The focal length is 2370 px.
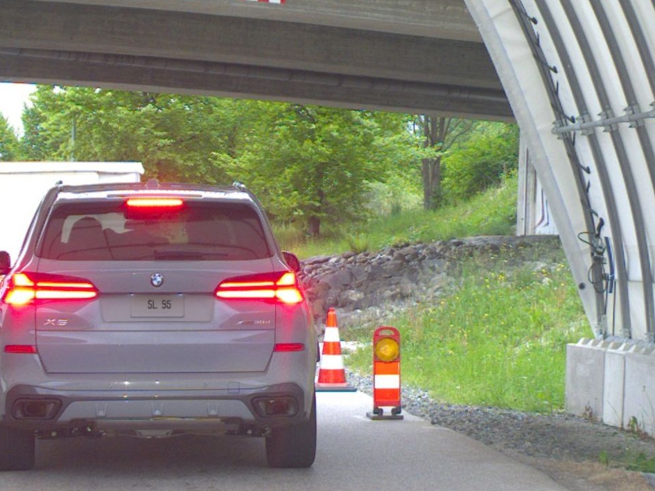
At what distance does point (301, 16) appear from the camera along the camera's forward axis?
113ft

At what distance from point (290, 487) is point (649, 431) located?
513cm

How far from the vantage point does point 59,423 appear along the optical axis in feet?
45.1

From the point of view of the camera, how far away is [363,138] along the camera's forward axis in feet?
193

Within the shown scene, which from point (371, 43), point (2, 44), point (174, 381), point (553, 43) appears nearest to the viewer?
point (174, 381)

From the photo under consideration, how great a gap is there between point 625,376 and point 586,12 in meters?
2.89

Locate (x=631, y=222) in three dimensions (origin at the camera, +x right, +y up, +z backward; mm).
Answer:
(2502, 187, -19534)

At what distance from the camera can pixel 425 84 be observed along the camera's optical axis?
4824 centimetres

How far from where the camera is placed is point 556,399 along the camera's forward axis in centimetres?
2132

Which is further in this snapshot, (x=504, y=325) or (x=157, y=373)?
(x=504, y=325)

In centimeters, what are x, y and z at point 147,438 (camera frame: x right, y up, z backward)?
(-106, -113, -1405)

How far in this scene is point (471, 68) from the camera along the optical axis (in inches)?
1696

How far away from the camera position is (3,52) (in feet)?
142

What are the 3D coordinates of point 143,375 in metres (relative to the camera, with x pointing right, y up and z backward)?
(-1.04, -0.73, -13.45)

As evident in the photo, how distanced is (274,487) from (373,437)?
3226 mm

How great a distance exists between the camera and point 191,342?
1346cm

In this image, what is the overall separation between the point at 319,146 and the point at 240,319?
4435 cm

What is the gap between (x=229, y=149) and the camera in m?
61.1

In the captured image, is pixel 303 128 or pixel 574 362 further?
pixel 303 128

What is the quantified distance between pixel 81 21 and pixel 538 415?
2035 centimetres

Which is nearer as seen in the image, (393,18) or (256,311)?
(256,311)

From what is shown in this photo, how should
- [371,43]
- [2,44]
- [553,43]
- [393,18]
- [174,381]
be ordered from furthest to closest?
[371,43], [2,44], [393,18], [553,43], [174,381]

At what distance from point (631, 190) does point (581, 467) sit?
4.32 meters
